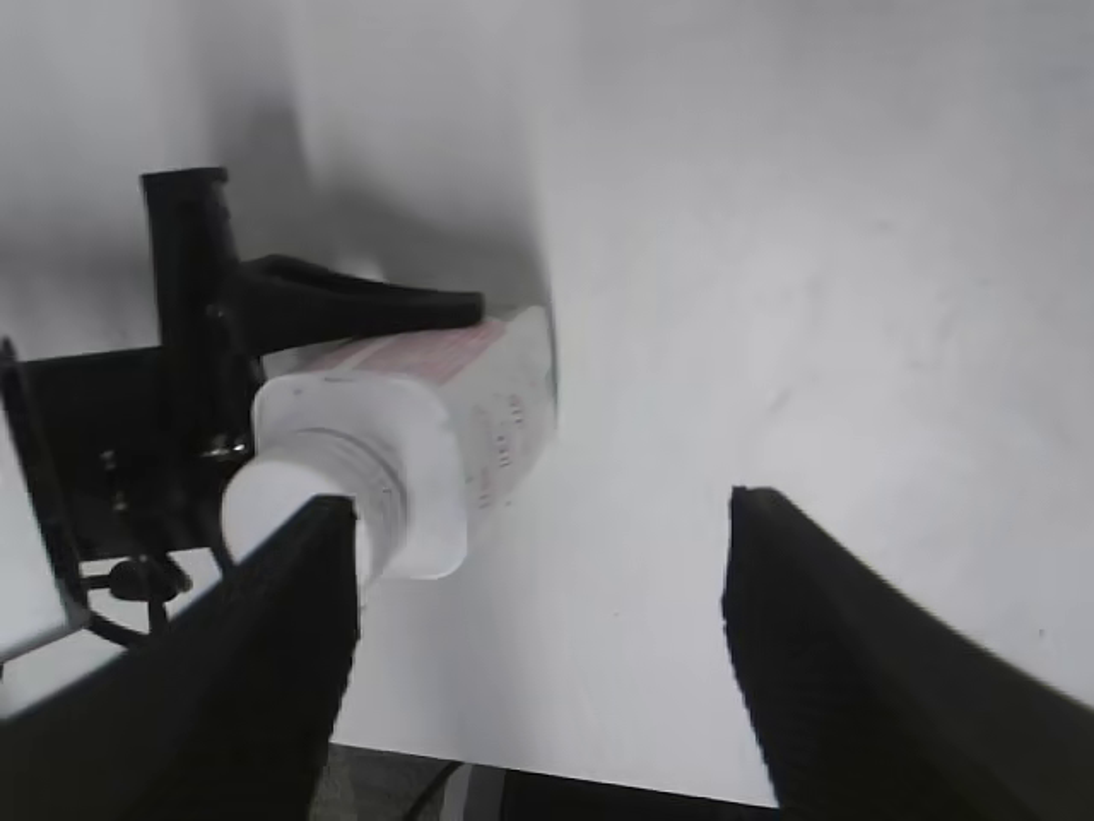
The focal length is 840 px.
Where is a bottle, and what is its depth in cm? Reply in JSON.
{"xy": [423, 426], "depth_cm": 20.3}
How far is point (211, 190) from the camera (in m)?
0.241
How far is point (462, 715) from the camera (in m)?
0.368
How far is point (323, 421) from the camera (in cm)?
20.4
